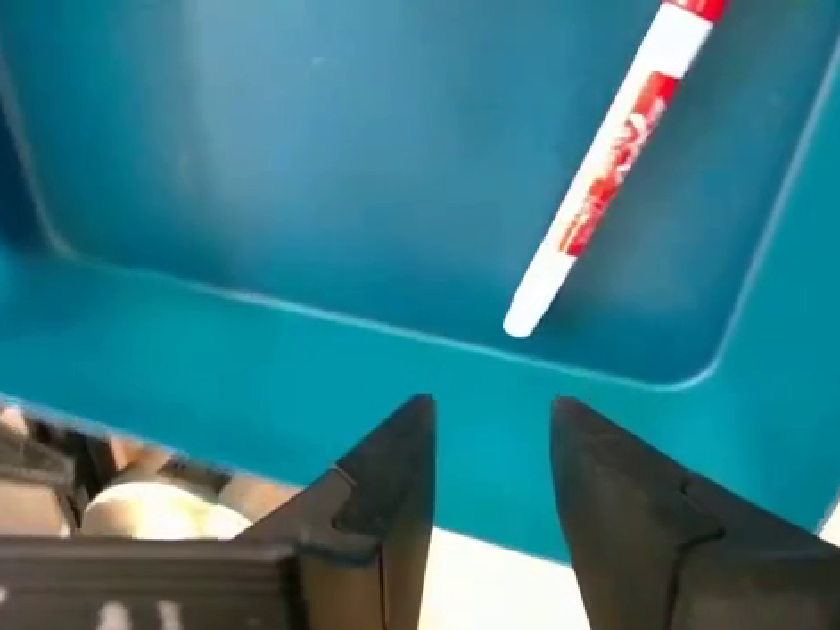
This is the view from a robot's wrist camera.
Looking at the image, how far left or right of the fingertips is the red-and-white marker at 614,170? 0.029 m right
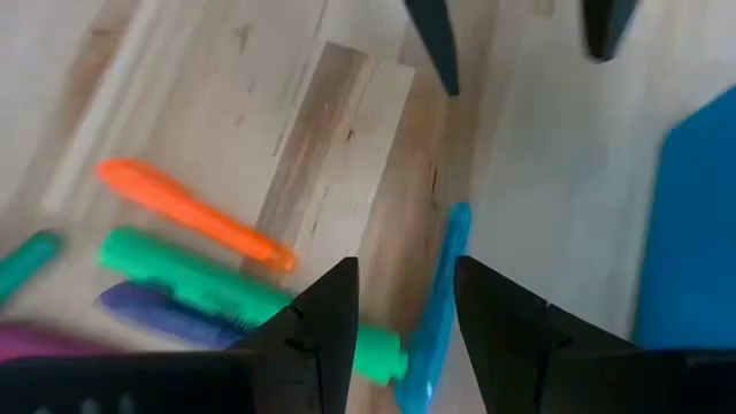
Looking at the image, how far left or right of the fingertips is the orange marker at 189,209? 0.085 m left
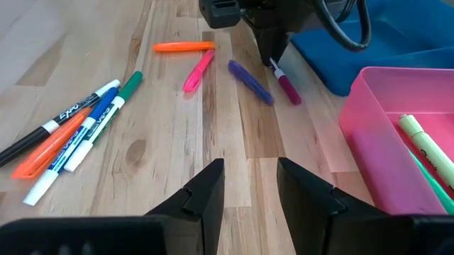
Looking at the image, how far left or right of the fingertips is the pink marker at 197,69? 0.055 m left
